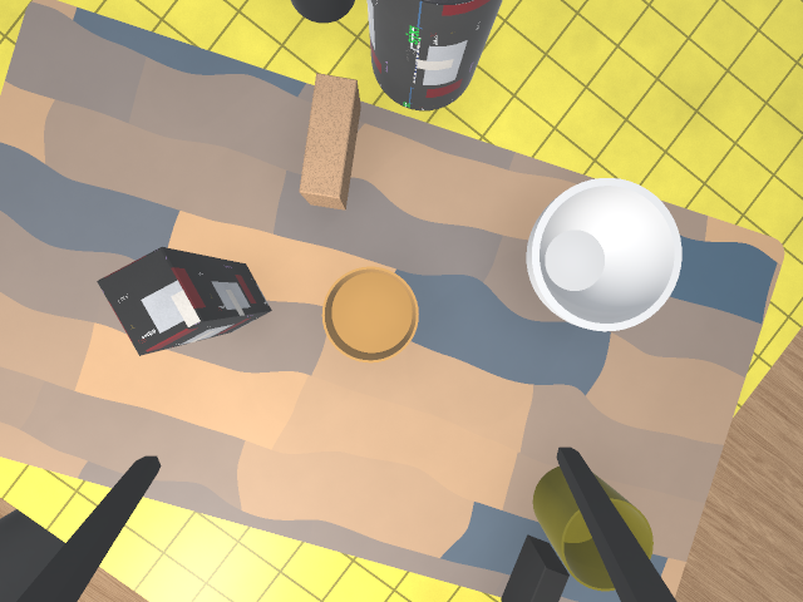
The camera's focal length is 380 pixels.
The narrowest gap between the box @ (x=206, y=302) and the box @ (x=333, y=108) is 62 millimetres.
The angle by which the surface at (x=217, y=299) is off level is 90 degrees.
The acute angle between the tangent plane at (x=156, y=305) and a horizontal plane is 0 degrees.
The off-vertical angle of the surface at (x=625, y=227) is 32 degrees.
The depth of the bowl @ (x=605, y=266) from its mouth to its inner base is 41 millimetres.
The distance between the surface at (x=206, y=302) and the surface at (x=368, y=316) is 112 millimetres.
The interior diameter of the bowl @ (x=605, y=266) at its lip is 84 millimetres.
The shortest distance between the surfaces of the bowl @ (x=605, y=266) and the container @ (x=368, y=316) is 73 millimetres.
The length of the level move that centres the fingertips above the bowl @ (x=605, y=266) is 156 millimetres.
